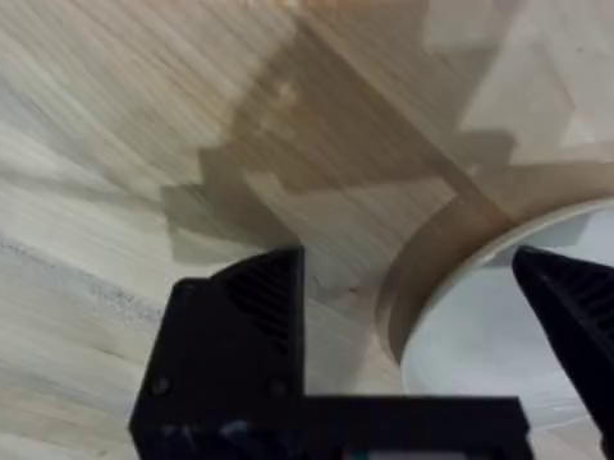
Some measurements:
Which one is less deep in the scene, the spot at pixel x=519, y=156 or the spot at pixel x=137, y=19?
The spot at pixel x=137, y=19 is closer.
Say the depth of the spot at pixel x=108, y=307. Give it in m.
About 0.216 meters from the camera.
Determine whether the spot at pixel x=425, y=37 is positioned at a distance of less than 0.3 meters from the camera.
Yes
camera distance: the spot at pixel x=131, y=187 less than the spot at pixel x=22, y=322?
Yes
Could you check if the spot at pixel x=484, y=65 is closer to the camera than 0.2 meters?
Yes
